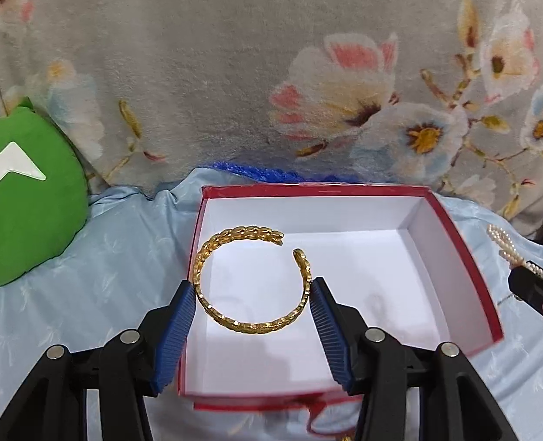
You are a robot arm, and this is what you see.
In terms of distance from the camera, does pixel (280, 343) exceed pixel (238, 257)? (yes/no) No
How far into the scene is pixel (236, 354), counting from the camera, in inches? Roughly 10.5 inches
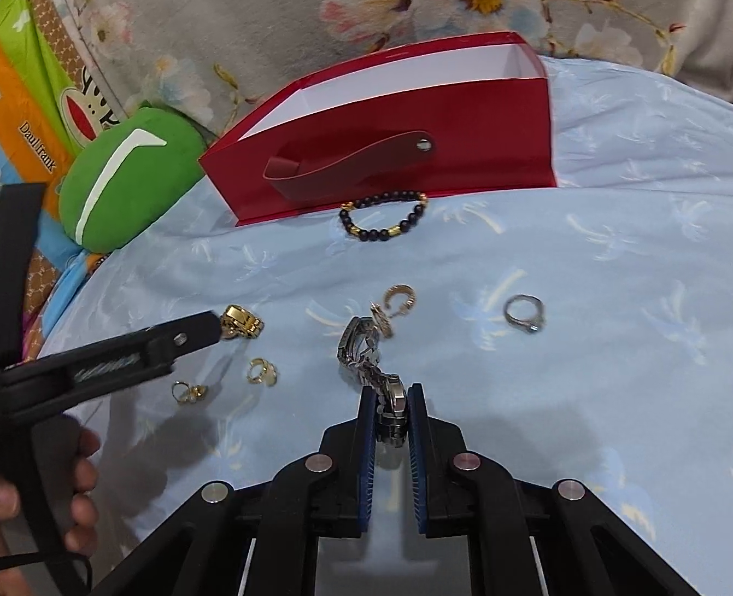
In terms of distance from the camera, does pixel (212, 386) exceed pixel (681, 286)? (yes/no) Yes
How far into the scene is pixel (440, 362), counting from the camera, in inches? Roughly 6.1 inches
